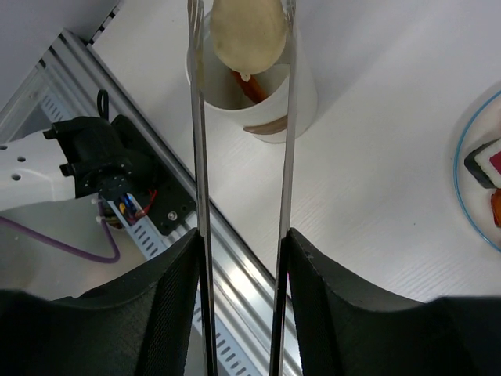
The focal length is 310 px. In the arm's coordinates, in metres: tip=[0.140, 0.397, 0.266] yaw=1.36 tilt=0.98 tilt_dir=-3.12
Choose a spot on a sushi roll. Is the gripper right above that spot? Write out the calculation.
Sushi roll: pixel (482, 162)
Where the gripper would land: (308, 220)
Error right in the picture: about 0.178 m
Error up in the picture: about 0.061 m
Picture right, in the arm's axes = (cos(yaw), sin(yaw)) = (cos(1.36), sin(1.36)) = (0.209, 0.978)
Picture up, in the arm's axes = (-sin(yaw), cos(yaw)) = (-0.978, 0.209)
Move = error right * picture right + error up * picture up = 0.178 * (0.209, 0.978) + 0.061 * (-0.978, 0.209) = (-0.022, 0.187) m
Target = tip + move = (0.140, 0.397) + (-0.022, 0.187) = (0.118, 0.584) m
Distance to move = sqrt((-0.022)^2 + 0.187^2) = 0.188 m
Lined up (within 0.02 m)? 0.188 >= 0.02, so no
